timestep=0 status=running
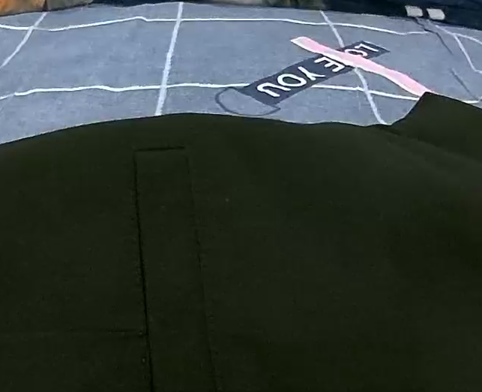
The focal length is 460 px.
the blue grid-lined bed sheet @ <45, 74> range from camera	286 millimetres.
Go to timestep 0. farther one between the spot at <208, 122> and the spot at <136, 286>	The spot at <208, 122>.
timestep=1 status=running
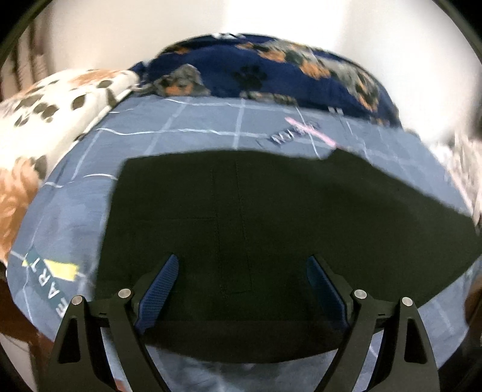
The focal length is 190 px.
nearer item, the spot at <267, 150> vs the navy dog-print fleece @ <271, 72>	The spot at <267, 150>.
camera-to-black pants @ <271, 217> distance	146 millimetres.
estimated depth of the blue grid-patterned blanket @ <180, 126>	280 millimetres.
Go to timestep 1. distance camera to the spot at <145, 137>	255 millimetres.
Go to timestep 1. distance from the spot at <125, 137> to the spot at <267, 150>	235 millimetres.
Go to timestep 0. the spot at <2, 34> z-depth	346 millimetres.
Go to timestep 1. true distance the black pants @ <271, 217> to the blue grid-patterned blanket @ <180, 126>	230 millimetres.
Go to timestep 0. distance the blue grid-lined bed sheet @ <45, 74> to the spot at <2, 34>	112 millimetres.
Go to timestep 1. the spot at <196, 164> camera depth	167 millimetres.
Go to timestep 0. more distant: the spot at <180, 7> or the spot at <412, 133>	The spot at <180, 7>.
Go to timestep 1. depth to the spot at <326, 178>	182 millimetres.
